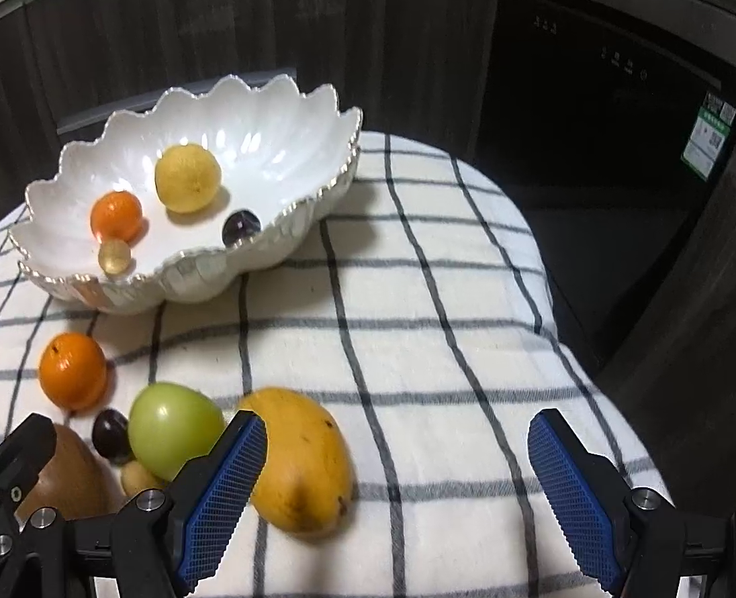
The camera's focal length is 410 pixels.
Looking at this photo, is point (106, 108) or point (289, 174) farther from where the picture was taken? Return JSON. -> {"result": "point (106, 108)"}
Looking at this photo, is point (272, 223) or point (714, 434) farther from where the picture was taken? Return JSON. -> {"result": "point (714, 434)"}
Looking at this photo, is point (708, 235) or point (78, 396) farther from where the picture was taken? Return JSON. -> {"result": "point (708, 235)"}
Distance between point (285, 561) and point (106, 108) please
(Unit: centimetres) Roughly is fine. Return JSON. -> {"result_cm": 95}
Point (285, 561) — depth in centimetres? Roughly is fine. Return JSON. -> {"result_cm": 16}
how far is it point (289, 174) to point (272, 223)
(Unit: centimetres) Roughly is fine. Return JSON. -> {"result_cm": 15}
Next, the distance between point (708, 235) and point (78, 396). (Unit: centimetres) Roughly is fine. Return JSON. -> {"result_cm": 54}
